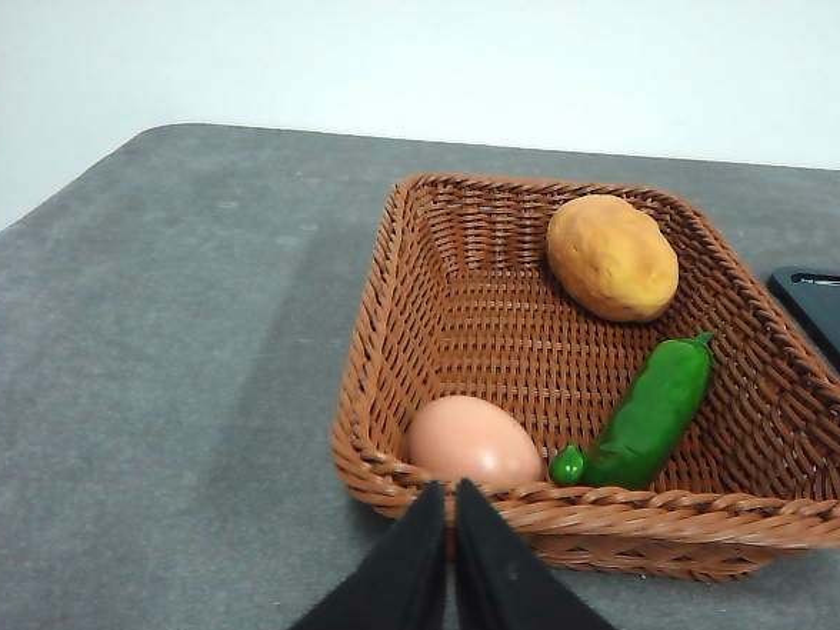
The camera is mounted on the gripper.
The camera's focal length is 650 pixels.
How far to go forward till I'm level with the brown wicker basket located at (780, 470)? About 122 mm along the axis.
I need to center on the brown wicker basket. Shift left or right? For the brown wicker basket, it's right.
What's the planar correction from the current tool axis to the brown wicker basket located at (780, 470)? Move 131 mm to the right and 68 mm down.
